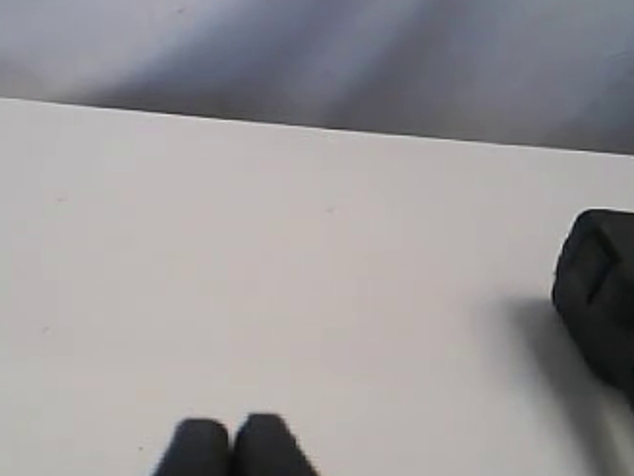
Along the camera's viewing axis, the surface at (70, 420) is 39 cm out.
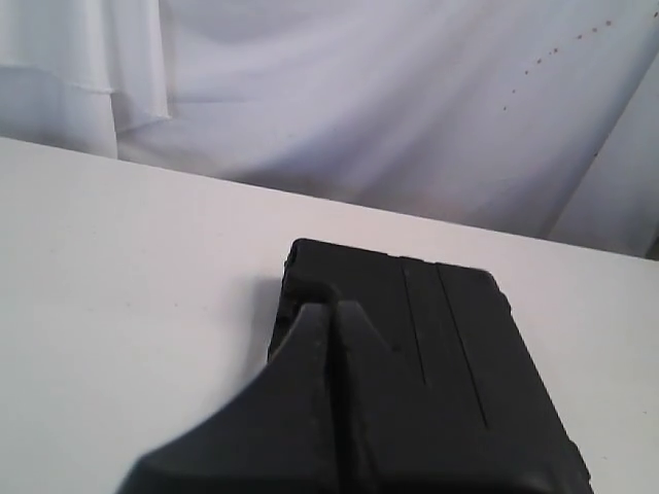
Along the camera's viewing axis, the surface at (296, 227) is 64 cm out.
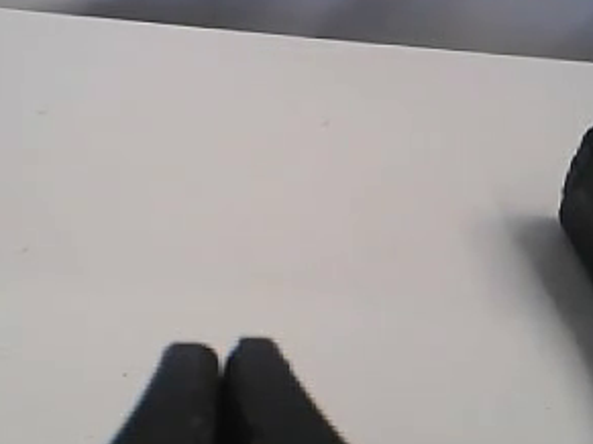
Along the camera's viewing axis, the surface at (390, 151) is 56 cm out.
